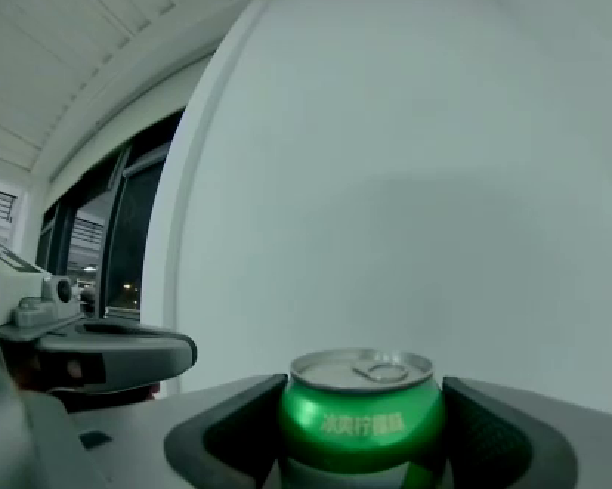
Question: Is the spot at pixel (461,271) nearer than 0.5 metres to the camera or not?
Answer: Yes.

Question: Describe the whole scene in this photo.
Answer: A gripper with dark padded jaws holds a green can with a silver top and Chinese writing on it. Behind it is a large, plain pale wall, with dark-framed windows on the left. Another grey and white device is partly visible at the left edge.

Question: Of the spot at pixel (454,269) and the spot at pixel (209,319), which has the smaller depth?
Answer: The spot at pixel (454,269).

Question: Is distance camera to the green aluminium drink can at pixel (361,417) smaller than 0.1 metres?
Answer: Yes.

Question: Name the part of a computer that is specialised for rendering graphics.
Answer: The GPU (graphics processing unit)

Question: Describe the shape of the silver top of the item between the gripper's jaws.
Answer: It is round, appearing as a flattened oval from this angle.

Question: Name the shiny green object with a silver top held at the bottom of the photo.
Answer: A drink can

